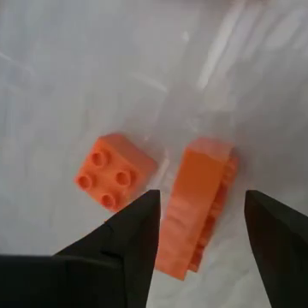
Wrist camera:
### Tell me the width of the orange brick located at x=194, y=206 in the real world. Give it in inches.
About 0.9 in, judging by the image.

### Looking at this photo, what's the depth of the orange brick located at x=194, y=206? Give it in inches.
Approximately 4.8 in.

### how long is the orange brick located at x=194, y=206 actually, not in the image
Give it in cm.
Roughly 7.1 cm at its longest.

